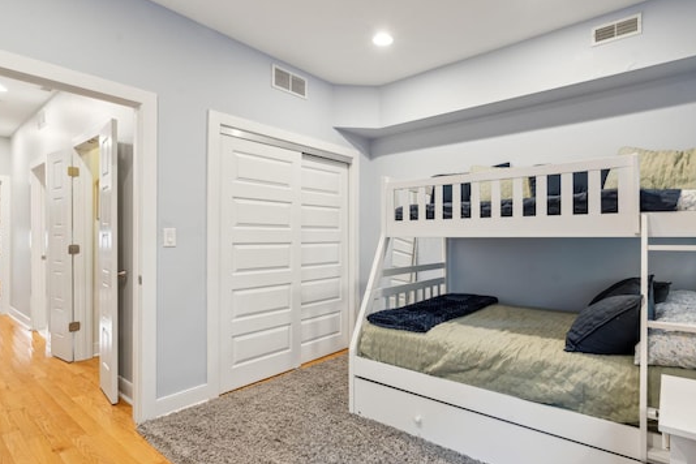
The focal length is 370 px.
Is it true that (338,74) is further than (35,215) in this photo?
No

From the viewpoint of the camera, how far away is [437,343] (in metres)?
1.94

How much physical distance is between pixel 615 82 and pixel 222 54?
2.75m

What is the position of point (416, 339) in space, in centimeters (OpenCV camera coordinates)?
(39, 60, 202)

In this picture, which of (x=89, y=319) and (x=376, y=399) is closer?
(x=376, y=399)

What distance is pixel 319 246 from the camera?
345 centimetres

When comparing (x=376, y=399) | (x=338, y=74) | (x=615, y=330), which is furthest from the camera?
(x=338, y=74)

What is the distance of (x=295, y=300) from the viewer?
3169mm

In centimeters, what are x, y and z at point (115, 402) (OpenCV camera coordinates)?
(-153, 113, 255)

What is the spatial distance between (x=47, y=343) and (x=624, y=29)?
5.53 metres

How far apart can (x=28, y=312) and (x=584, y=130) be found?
624cm

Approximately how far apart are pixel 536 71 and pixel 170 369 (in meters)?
3.22

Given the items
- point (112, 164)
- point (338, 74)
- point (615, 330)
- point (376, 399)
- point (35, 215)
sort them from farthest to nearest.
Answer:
point (35, 215) > point (338, 74) > point (112, 164) > point (376, 399) > point (615, 330)

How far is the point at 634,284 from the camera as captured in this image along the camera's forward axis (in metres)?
2.02

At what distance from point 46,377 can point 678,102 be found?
502 cm

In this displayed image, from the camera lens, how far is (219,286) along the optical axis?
2.66m

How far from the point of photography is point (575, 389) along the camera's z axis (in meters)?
1.49

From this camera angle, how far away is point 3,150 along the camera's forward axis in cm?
559

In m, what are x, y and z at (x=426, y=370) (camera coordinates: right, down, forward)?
(0.43, 0.75, 1.95)

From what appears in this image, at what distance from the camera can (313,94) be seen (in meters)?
3.33

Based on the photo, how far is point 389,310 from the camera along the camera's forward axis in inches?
94.1

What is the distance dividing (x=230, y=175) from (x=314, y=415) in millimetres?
1736
